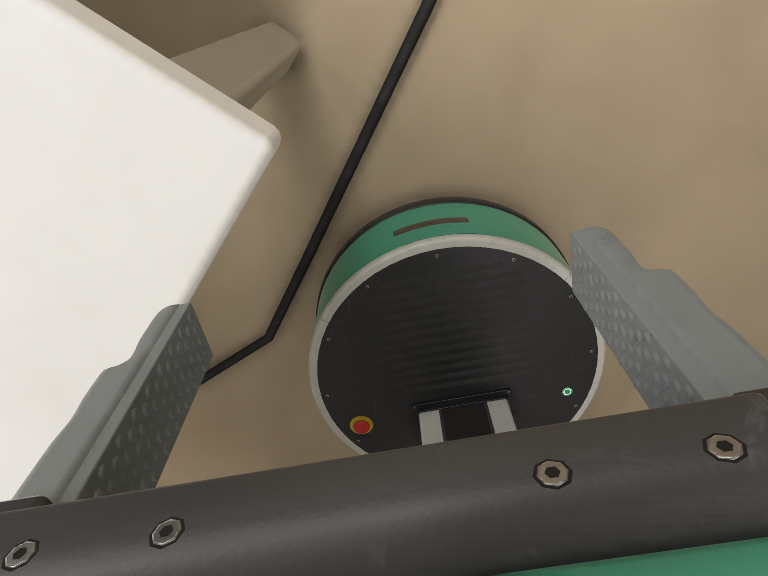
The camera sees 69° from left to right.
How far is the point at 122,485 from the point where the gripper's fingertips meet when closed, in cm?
8.3

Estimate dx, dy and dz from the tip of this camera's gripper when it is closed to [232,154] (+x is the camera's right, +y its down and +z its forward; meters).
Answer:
(-0.101, -0.092, 0.208)

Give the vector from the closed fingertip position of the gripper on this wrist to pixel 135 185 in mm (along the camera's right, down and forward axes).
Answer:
(-171, -73, 217)

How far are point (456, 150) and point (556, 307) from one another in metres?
0.38

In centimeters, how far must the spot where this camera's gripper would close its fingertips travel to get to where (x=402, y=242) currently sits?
81.9

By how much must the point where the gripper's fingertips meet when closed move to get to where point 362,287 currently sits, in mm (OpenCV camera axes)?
(-37, -3, 817)

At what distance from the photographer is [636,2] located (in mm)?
1014

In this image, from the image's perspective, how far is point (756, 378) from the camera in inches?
3.64

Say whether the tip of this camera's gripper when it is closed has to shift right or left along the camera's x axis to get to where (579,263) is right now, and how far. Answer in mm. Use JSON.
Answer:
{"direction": "right", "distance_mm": 53}

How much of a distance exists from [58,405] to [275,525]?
487 mm

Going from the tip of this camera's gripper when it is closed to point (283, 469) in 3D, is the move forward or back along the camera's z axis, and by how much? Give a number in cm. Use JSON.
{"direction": "back", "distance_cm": 8.6}

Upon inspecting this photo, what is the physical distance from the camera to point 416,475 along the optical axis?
0.07 meters

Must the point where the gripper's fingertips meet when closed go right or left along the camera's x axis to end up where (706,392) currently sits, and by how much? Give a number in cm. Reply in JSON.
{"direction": "right", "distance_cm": 5.5}

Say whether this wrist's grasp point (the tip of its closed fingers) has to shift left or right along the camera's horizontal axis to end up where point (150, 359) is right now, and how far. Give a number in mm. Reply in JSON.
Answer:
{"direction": "left", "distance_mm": 58}

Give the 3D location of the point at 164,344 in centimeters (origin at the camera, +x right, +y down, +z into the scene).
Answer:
(-5.7, 1.5, 14.5)

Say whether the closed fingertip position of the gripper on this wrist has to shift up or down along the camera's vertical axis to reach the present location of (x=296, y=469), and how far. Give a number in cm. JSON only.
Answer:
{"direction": "down", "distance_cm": 2.3}

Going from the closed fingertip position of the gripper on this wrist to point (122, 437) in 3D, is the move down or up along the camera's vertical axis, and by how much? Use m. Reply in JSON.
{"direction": "down", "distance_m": 0.029}

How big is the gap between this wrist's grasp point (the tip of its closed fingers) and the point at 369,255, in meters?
0.85

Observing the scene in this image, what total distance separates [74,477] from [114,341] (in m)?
0.37

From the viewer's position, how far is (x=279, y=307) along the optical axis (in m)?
1.29
